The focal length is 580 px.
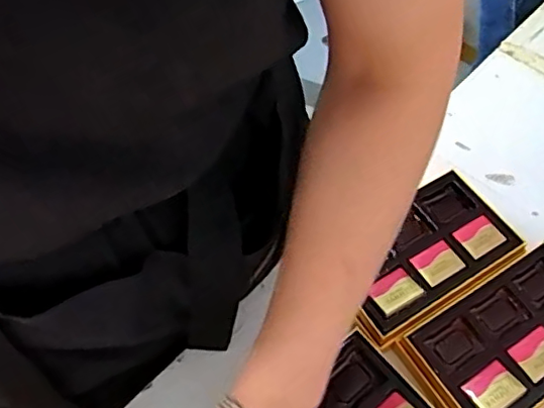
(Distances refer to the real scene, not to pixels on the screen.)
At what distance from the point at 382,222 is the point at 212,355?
0.228 metres

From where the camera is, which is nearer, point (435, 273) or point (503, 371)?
point (503, 371)

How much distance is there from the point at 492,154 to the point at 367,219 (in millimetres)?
349

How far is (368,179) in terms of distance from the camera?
0.300 metres

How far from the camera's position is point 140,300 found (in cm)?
35.0

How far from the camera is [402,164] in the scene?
0.301 metres

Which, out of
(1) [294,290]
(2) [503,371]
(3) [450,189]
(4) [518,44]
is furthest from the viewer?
(4) [518,44]

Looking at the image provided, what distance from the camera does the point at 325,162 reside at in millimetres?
311

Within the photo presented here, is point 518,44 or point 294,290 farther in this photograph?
point 518,44

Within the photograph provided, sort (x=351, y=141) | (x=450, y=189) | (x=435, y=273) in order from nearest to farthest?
(x=351, y=141)
(x=435, y=273)
(x=450, y=189)

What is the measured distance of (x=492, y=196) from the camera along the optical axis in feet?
1.882

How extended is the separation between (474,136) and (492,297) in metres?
0.209

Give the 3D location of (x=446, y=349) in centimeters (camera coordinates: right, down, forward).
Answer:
(14.0, 11.7, 45.3)

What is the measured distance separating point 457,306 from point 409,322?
1.87 inches

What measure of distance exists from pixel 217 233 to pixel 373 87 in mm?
118

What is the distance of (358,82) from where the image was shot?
0.286 meters

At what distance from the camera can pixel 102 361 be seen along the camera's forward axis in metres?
0.420

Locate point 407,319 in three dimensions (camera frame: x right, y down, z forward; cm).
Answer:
(11.0, 9.3, 46.2)

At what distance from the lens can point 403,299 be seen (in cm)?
46.9

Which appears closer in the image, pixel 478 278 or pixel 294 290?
pixel 294 290

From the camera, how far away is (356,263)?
12.64 inches

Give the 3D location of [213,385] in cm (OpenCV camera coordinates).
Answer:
(-4.5, 14.3, 46.6)

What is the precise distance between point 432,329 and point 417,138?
222mm
